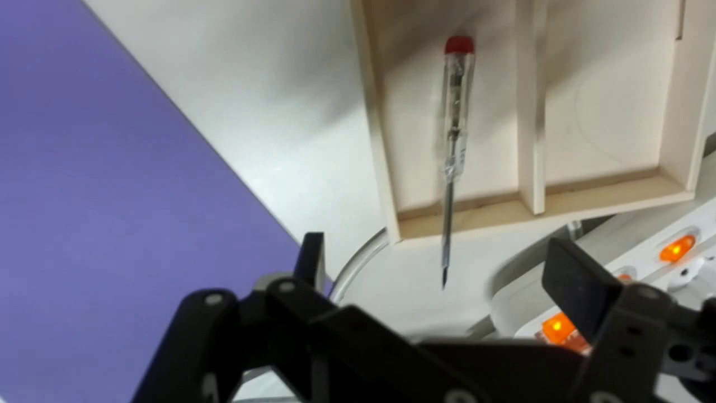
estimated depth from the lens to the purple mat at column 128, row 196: 0.251m.
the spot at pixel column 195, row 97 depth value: 0.229m.
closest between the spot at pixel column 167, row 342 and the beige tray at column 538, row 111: The spot at pixel column 167, row 342.
